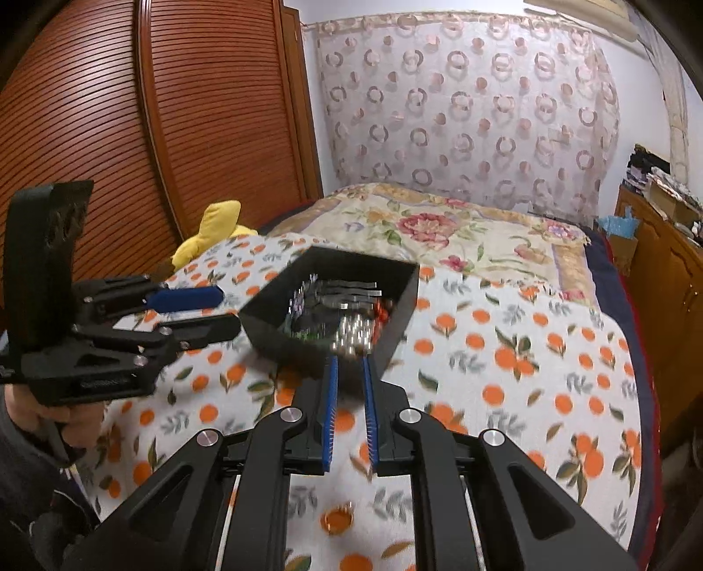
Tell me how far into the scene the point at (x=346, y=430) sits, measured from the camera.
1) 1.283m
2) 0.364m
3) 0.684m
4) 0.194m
4
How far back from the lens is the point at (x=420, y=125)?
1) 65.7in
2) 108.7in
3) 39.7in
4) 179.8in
1
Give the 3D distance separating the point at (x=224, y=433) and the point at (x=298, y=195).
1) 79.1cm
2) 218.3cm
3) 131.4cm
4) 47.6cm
3
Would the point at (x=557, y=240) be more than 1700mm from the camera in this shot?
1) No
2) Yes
1
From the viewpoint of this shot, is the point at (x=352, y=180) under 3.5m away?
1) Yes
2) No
1
